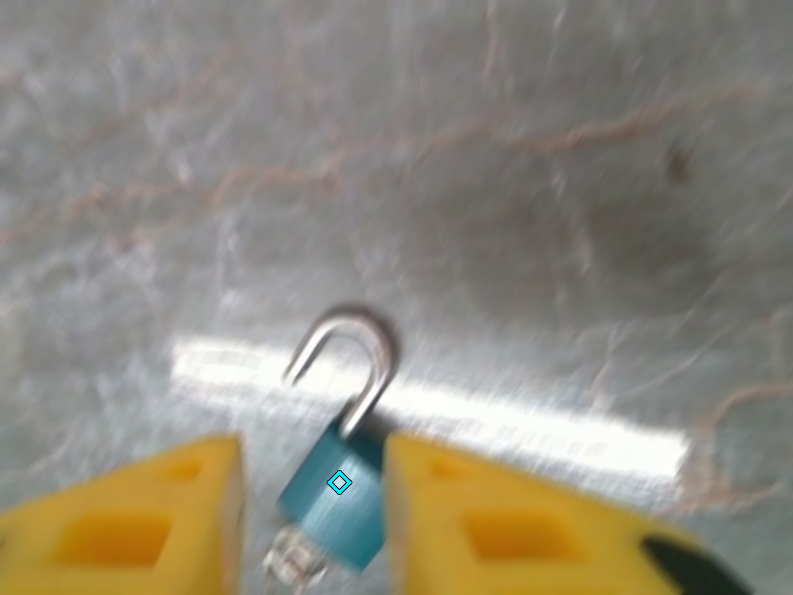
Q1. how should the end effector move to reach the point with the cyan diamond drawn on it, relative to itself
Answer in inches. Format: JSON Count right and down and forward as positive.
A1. {"right_in": 0.2, "down_in": 1.7, "forward_in": 1.4}

